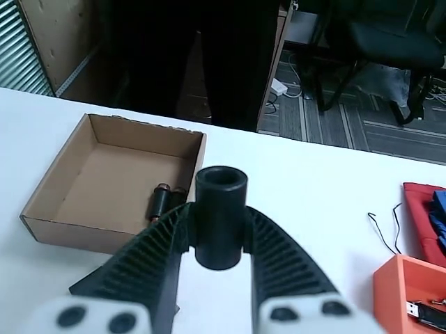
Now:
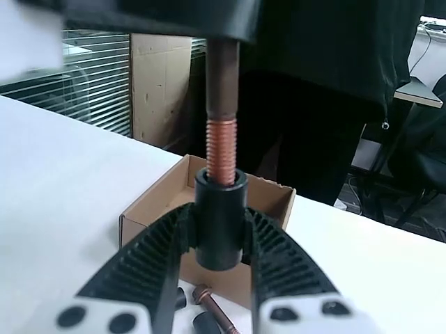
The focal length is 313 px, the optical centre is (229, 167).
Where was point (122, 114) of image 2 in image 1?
[17, 33]
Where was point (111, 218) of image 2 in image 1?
[21, 201]
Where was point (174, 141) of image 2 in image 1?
[92, 51]
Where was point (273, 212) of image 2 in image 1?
[190, 155]
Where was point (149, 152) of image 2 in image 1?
[48, 105]
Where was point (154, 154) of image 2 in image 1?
[54, 108]
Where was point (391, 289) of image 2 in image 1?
[298, 208]
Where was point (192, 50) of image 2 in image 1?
out of view
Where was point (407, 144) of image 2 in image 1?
[341, 12]
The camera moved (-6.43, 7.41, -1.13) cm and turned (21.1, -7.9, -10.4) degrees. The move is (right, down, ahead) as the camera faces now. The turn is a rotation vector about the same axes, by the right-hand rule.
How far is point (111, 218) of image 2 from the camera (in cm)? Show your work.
Match in image 1: (21, 201)
Lens distortion: small
Without the rotation = (21, 201) rotated by (-21.1, 7.9, 10.4) degrees = (50, 283)
Shift in y = 283 - 218 = 65 px
Pixels from centre = 283 - 167 = 116 px
Depth = (focal length * move down - pixels from centre * move ahead) / shift = (313 * 7.41 - 116 * (-1.13)) / 65 = (2319.33 - (-131.08)) / 65 = 2450.41 / 65 = 37.7 cm
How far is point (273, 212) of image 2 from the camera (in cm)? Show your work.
Match in image 1: (190, 155)
Lens distortion: small
Without the rotation = (190, 155) rotated by (-21.1, 7.9, 10.4) degrees = (225, 270)
Shift in y = 270 - 212 = 58 px
Pixels from centre = 270 - 167 = 103 px
Depth = (focal length * move down - pixels from centre * move ahead) / shift = (313 * 7.41 - 103 * (-1.13)) / 58 = (2319.33 - (-116.39)) / 58 = 2435.72 / 58 = 42.0 cm
